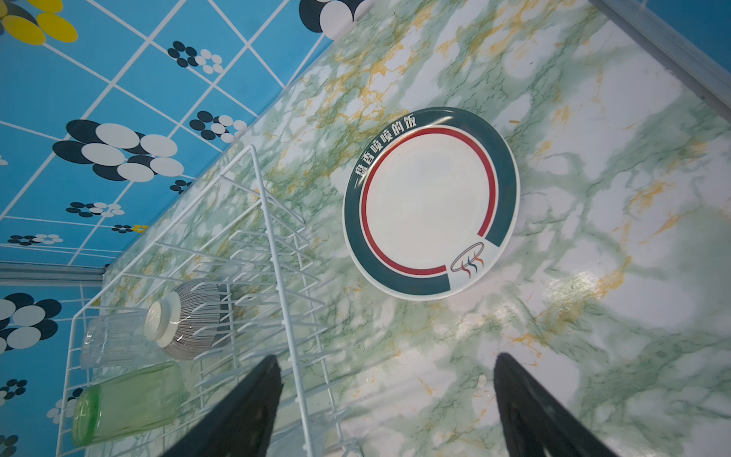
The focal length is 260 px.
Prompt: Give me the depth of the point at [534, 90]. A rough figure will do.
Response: About 251 mm from the camera.

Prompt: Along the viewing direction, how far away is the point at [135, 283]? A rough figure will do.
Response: Approximately 591 mm.

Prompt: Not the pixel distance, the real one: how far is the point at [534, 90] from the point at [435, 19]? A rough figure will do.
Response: Roughly 168 mm.

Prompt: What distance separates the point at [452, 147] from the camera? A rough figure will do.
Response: Looks like 256 mm.

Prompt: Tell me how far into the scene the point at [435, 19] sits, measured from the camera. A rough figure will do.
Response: Around 329 mm.

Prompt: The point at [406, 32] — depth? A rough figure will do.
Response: I'd say 348 mm.

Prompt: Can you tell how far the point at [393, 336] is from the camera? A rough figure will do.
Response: 269 mm or so.

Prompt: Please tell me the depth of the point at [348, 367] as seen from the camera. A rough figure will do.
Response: It's roughly 286 mm from the lens.

